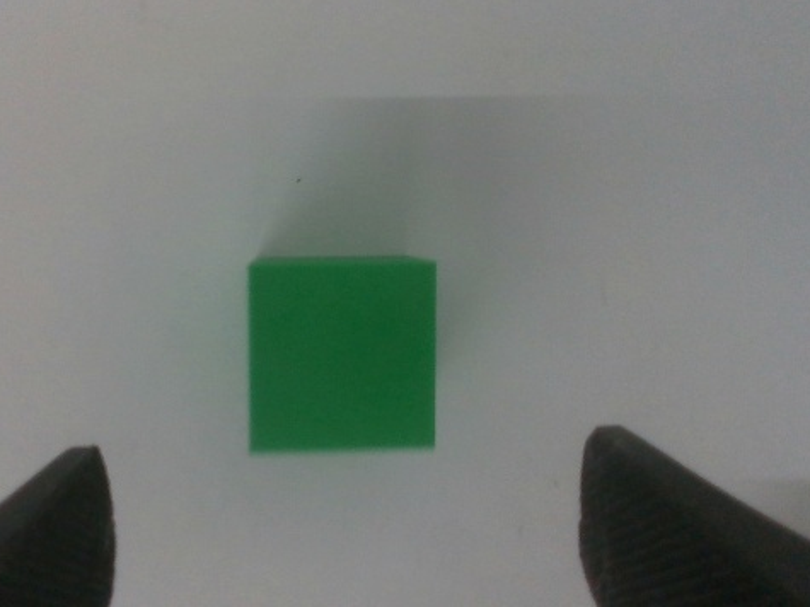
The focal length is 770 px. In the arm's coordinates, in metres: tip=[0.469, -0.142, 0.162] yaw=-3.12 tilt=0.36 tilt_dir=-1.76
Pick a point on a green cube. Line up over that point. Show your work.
Green cube: pixel (341, 355)
Where the gripper would land: (327, 411)
Gap right in the image ≈ 0.004 m
Gap up in the image ≈ 0.014 m
Image right, in the arm's axes = (cos(yaw), sin(yaw)) = (cos(-3.12), sin(-3.12)) = (-1.000, -0.022)
Image up, in the arm's axes = (-sin(yaw), cos(yaw)) = (0.022, -1.000)
Move = gap right × image right + gap up × image up = 0.004 × (-1.000, -0.022) + 0.014 × (0.022, -1.000) = (-0.004, -0.014) m
Target = tip + move = (0.469, -0.142) + (-0.004, -0.014) = (0.465, -0.156) m
Distance to move = √((-0.004)² + (-0.014)²) = 0.015 m
Lined up already (within 0.02 m)? 0.015 < 0.02, so yes
